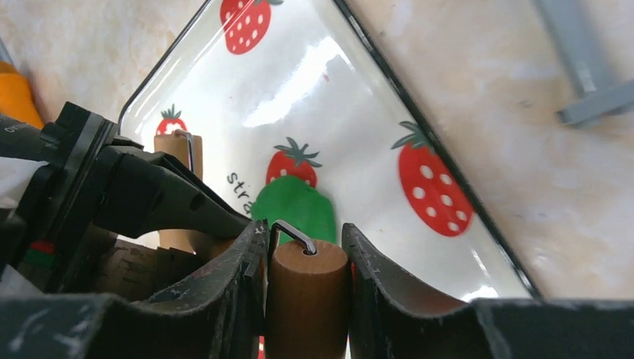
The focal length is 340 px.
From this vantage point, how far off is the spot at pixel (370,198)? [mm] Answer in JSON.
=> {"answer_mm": 247}
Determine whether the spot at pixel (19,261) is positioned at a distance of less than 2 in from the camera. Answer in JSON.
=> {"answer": false}
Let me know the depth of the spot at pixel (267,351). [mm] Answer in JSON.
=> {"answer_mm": 109}
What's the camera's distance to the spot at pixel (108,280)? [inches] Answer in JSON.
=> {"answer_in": 5.4}
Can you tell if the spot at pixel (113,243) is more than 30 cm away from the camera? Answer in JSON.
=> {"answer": false}
